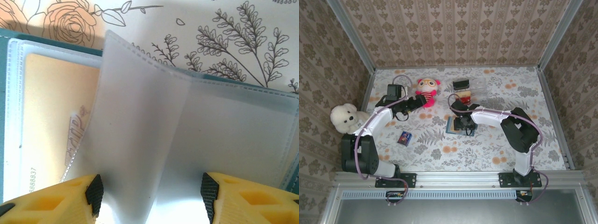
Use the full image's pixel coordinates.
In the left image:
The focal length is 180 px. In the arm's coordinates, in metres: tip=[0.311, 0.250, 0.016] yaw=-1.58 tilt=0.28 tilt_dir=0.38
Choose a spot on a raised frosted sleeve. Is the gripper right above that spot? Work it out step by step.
Raised frosted sleeve: pixel (140, 117)
Going straight down, the gripper lands at: (154, 175)
Gap right in the picture ≈ -0.005 m
Gap up in the picture ≈ 0.033 m
Picture right, in the arm's axes = (cos(yaw), sin(yaw)) = (cos(-1.58), sin(-1.58)) = (-0.009, -1.000)
Picture up, in the arm's axes = (-sin(yaw), cos(yaw)) = (1.000, -0.009)
Move = gap right × picture right + gap up × picture up = -0.005 × (-0.009, -1.000) + 0.033 × (1.000, -0.009) = (0.033, 0.005) m
Target = tip + move = (0.311, 0.250) + (0.033, 0.005) = (0.344, 0.255) m
Distance to move = √(0.033² + 0.005²) = 0.033 m
Lined up (within 0.02 m)? 0.033 ≥ 0.02, so no
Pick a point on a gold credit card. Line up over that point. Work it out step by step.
Gold credit card: pixel (47, 121)
Going straight down, the gripper lands at: (154, 175)
Gap right in the picture ≈ -0.057 m
Gap up in the picture ≈ 0.030 m
Picture right, in the arm's axes = (cos(yaw), sin(yaw)) = (cos(-1.58), sin(-1.58)) = (-0.009, -1.000)
Picture up, in the arm's axes = (-sin(yaw), cos(yaw)) = (1.000, -0.009)
Move = gap right × picture right + gap up × picture up = -0.057 × (-0.009, -1.000) + 0.030 × (1.000, -0.009) = (0.031, 0.057) m
Target = tip + move = (0.311, 0.250) + (0.031, 0.057) = (0.342, 0.307) m
Distance to move = √(0.031² + 0.057²) = 0.065 m
Lined up to begin with (within 0.02 m)? 0.065 ≥ 0.02, so no
